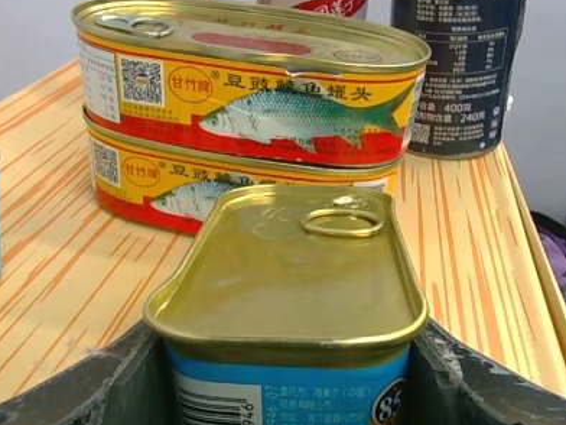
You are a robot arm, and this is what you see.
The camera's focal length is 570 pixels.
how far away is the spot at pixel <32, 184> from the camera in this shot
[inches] ~10.6 in.
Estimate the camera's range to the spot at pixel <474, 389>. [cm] ~8.2 cm.
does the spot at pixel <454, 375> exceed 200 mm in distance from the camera No.
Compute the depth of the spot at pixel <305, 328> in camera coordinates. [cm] ~9.7 cm.
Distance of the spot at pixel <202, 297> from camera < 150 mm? Yes.
